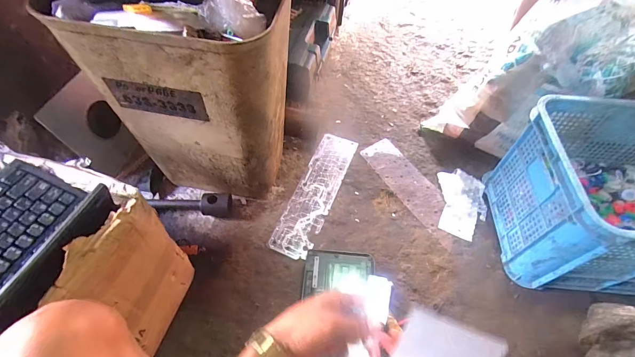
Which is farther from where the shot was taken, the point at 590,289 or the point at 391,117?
the point at 391,117

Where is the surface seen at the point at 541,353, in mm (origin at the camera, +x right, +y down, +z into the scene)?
(487, 380, 694)

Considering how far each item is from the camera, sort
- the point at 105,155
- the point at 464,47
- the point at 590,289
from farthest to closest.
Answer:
the point at 464,47 → the point at 105,155 → the point at 590,289

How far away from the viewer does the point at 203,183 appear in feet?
2.716

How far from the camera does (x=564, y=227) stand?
0.621 metres

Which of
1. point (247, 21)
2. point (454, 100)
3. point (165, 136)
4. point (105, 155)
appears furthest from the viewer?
point (454, 100)

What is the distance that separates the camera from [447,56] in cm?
126.4

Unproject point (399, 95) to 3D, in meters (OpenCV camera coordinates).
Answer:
(0.289, -0.295, 1.129)

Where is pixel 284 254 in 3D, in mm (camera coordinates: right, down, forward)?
(-83, 192, 809)

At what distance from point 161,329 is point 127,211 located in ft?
1.049

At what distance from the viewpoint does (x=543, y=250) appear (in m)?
0.678

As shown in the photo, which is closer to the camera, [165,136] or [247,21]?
[247,21]

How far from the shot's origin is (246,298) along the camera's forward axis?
0.704m

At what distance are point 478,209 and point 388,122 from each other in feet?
1.257

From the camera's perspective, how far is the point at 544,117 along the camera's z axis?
684mm

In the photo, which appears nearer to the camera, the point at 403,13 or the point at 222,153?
the point at 222,153

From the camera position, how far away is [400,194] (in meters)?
0.925

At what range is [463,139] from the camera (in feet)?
3.288

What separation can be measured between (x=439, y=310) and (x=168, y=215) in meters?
0.715

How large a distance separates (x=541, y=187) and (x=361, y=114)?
1.817 feet

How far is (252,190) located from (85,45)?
0.466m

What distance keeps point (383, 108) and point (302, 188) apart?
421 millimetres

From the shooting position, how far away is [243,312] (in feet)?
2.258
